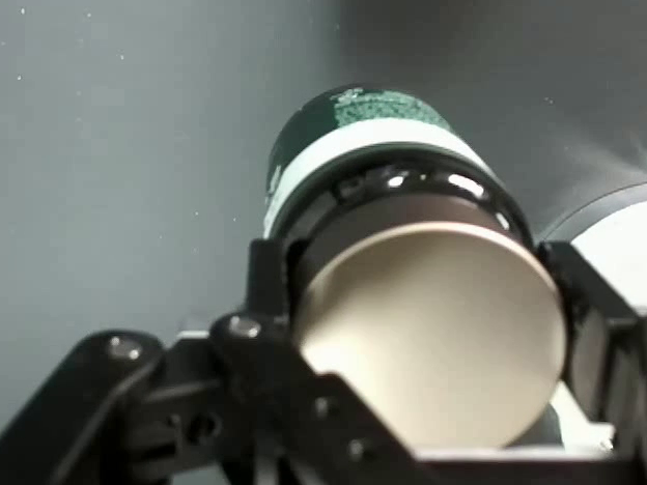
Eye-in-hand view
Q: Work out how far point x=508, y=280 is from the camera's viewpoint.
A: approx. 0.147 metres
Q: Point x=5, y=247 and point x=52, y=9: which of them is farther from the lens?
A: point x=5, y=247
Q: Seen from the camera, which is farther off, point x=580, y=63 or point x=337, y=286?
A: point x=580, y=63
Q: I want to know how far point x=479, y=105 is from the camera.
A: approx. 0.378 metres
Q: camera to point x=550, y=182 distance pls
A: approx. 0.395 metres
